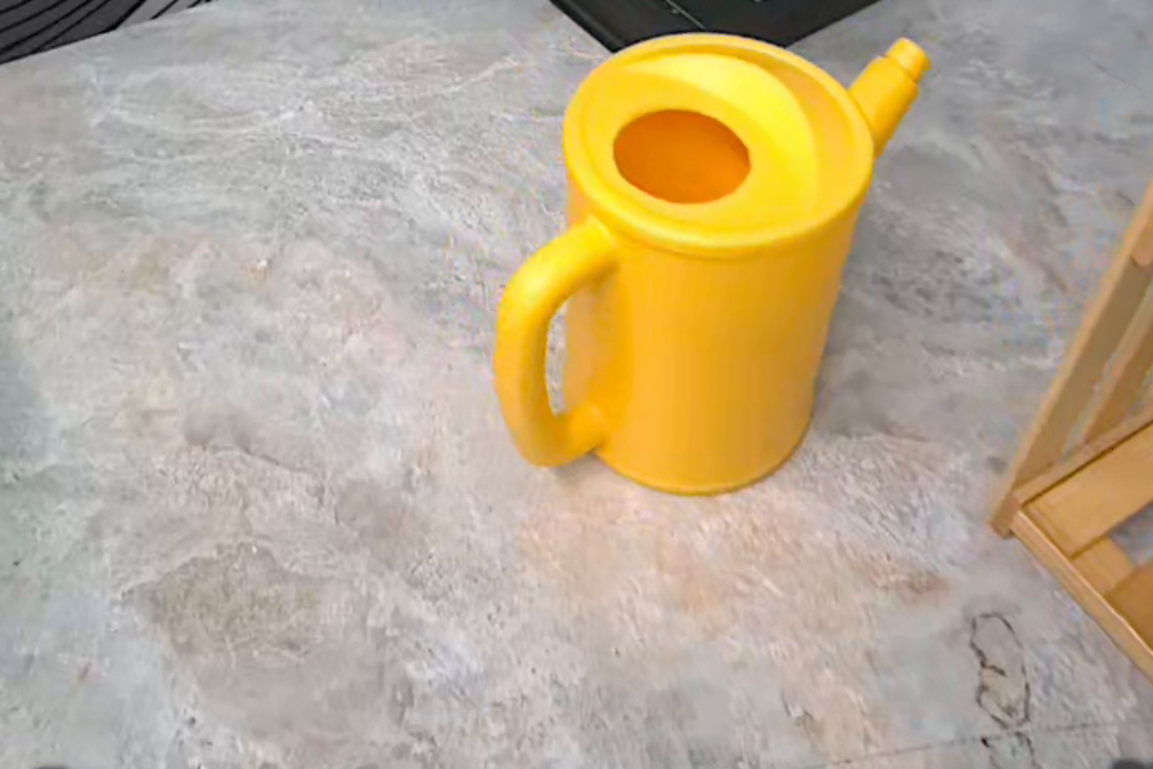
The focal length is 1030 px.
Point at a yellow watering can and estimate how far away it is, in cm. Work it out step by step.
Location: (723, 149)
Opposite edges: (618, 469), (763, 43)
Apparent span = √((763 − 618)² + (469 − 43)²) = 450 px
True span ≈ 14.2 cm
Distance from the camera = focal length × true span ÷ apparent span = 1030 × 14.2 ÷ 450 = 32.5 cm
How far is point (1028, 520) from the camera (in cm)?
33.8
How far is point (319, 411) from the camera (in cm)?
38.0
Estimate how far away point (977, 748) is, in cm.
30.9
